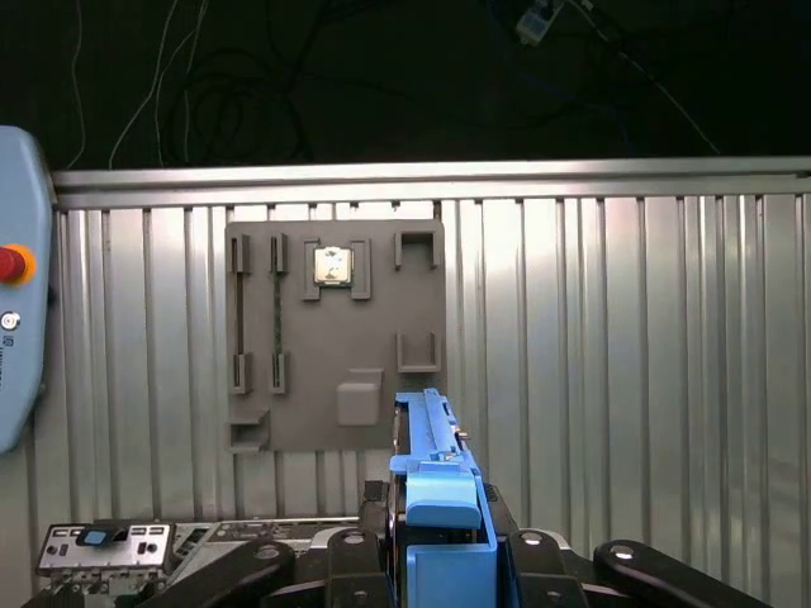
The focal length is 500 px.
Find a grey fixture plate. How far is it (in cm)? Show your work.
Pixel: (336, 335)
Endpoints: (332, 220), (338, 450)
Size in pixels = √((338 - 332)² + (450 - 220)²) = 230 px
Physical size ≈ 21.7 cm
Depth = focal length × physical size / size in pixels = 500 × 21.7 / 230 = 47.2 cm
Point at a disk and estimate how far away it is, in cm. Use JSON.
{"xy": [333, 265], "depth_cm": 45.8}
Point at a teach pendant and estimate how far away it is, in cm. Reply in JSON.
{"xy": [15, 318], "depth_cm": 43.8}
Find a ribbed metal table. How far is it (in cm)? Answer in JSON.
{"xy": [634, 356], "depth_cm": 48.4}
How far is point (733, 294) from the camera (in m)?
0.486
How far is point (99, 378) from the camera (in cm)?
47.5
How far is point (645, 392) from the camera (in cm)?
48.5
